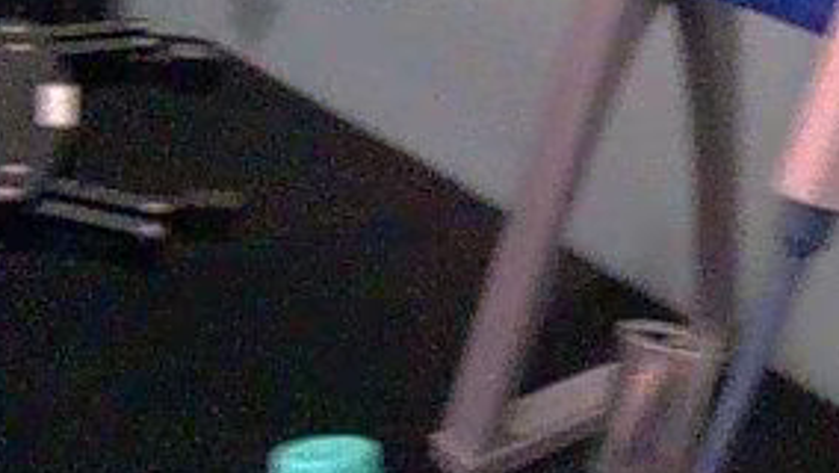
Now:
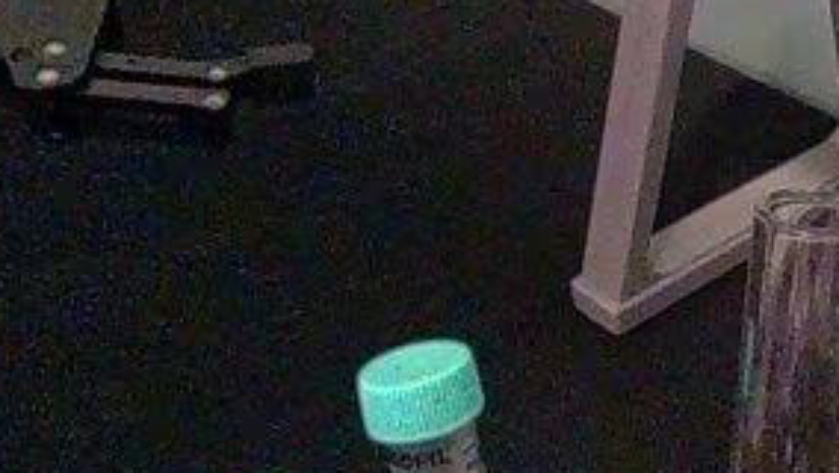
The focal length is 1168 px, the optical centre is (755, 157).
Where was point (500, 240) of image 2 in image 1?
[369, 396]
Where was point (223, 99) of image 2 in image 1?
[157, 230]
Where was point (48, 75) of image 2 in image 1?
[9, 191]
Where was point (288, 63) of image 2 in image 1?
[217, 207]
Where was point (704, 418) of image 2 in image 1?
out of view
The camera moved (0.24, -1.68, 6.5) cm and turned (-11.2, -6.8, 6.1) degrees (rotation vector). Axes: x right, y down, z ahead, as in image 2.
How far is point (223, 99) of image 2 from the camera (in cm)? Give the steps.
In image 1: (157, 230)
Lens distortion: small
With the camera's turn undone = (157, 230) rotated by (11.2, 6.8, -6.1) degrees = (320, 56)
Disparity in x = 320 - 223 = 97 px
Pixels from centre = 320 - 755 = -435 px
Depth = (focal length * move right - pixels from centre * move ahead) / disparity = (1168 * 0.24 - (-435) * 6.5) / 97 = (280.32 - (-2827.5)) / 97 = 3107.82 / 97 = 32.0 cm
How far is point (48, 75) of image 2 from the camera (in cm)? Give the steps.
In image 1: (9, 191)
Lens distortion: too large to triangulate
Depth by eye: about 31.4 cm
